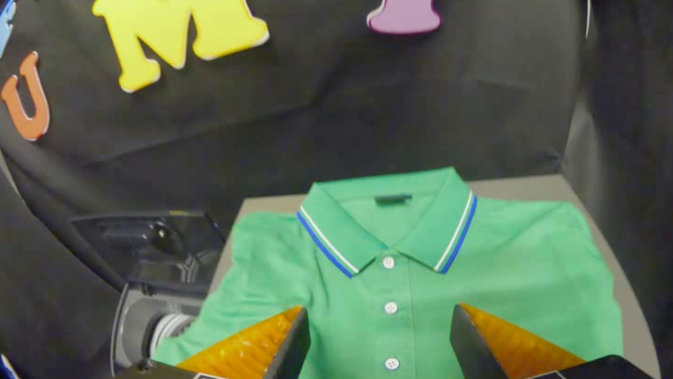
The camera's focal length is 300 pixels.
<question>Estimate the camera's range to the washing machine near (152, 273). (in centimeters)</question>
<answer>Roughly 47.4 centimetres.</answer>
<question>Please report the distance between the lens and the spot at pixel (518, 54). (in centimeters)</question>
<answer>Roughly 49.5 centimetres.</answer>
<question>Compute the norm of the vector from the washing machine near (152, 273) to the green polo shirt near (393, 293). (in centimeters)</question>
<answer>Roughly 47.6 centimetres.</answer>
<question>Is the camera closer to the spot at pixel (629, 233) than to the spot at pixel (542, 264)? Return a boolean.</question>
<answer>False</answer>
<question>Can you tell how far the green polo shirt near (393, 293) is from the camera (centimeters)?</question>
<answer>Roughly 22.2 centimetres.</answer>
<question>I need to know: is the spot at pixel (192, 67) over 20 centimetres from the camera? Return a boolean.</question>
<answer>True</answer>
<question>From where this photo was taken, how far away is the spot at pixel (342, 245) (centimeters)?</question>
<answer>Roughly 26.0 centimetres.</answer>
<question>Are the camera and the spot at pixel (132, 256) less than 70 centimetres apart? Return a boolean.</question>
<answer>True</answer>
